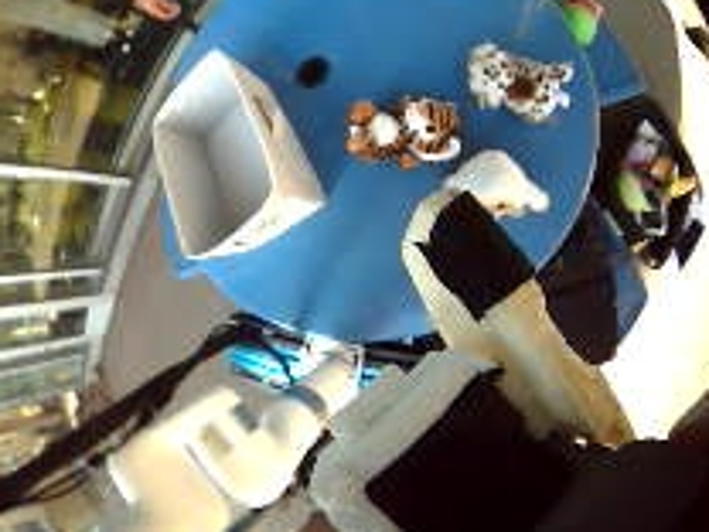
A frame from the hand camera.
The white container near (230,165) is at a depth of 51.5 centimeters.
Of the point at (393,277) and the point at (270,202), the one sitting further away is the point at (393,277).
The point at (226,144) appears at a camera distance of 51.2 centimeters.
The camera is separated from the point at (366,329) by 47.7 centimeters.
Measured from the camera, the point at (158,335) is 189.2 centimeters away.
